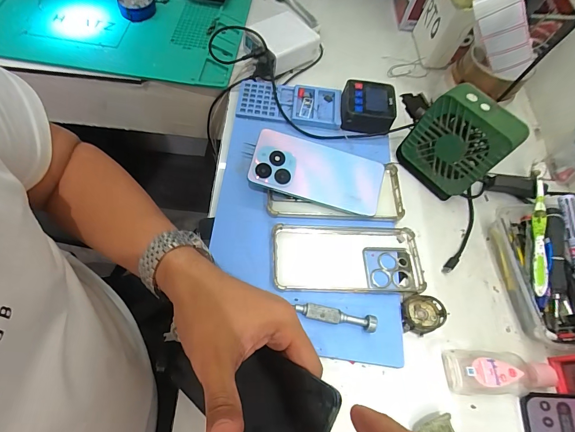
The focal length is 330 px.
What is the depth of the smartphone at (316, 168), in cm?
40.4
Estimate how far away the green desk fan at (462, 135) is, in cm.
39.2
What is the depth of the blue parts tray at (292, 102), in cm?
47.3
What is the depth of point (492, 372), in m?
0.321
